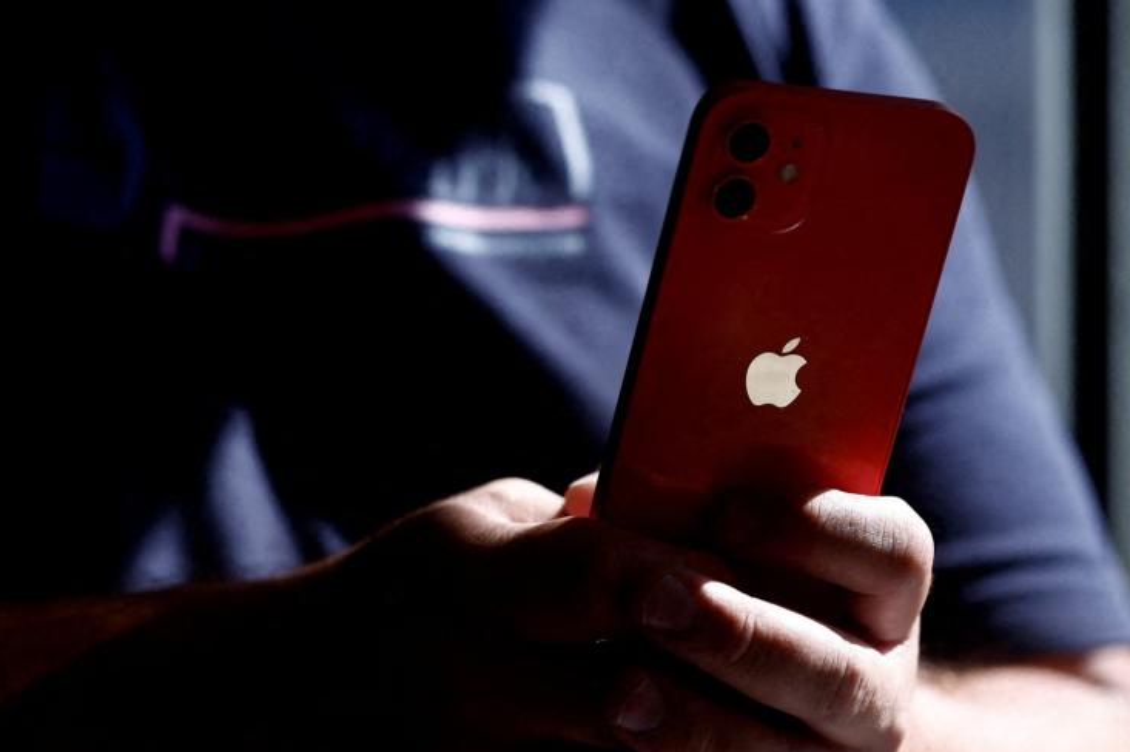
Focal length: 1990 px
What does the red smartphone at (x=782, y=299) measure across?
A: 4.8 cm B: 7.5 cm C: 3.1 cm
B
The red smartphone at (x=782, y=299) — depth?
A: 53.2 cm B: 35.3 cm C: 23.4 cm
A
